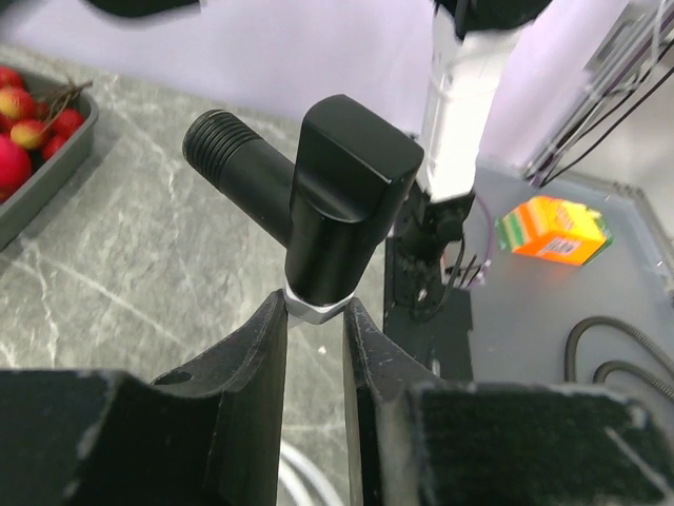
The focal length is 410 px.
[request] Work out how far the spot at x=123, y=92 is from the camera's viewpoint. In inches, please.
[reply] approximately 26.5 in
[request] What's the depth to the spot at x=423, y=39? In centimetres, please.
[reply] approximately 65.6 cm
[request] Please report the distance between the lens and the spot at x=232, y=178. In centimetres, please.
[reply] approximately 11.4 cm
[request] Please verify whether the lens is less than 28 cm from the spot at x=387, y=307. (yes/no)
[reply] no
